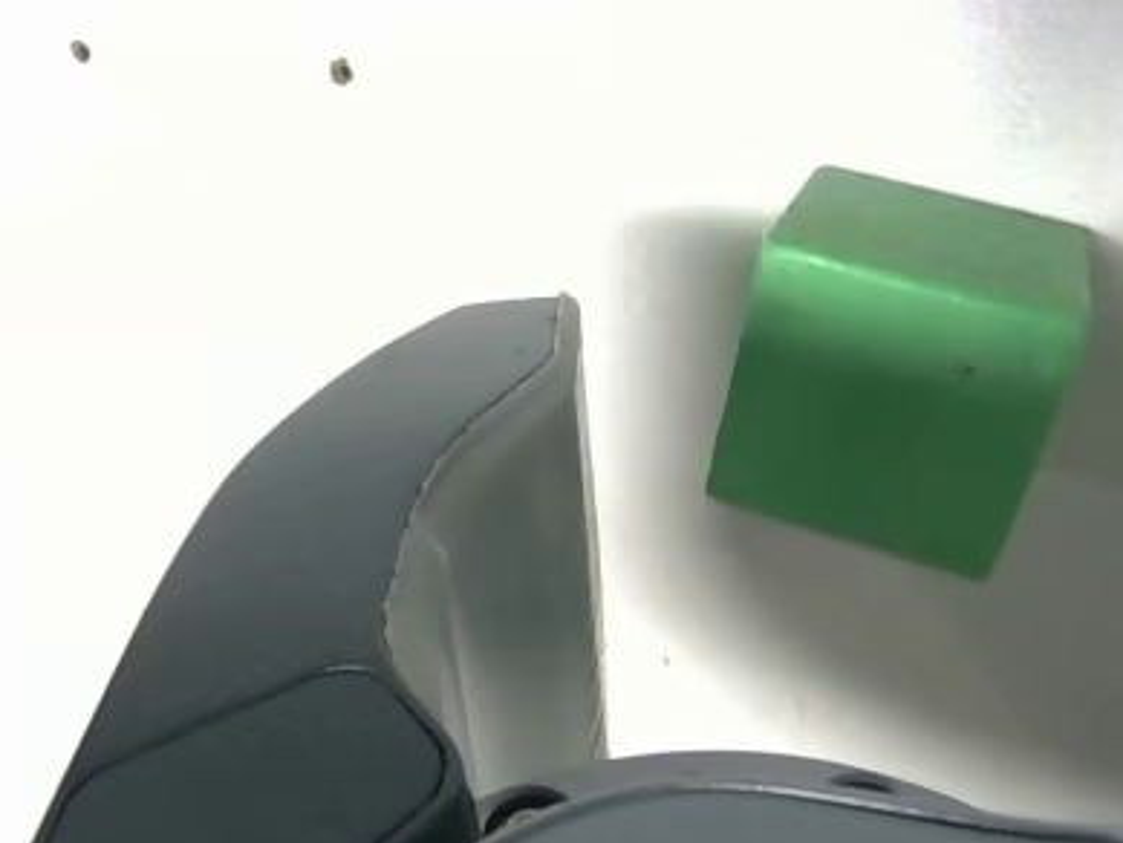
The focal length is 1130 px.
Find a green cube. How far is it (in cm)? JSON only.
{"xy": [919, 319], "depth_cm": 13.8}
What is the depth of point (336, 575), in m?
0.081
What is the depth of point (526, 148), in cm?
19.1
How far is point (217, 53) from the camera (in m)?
0.206
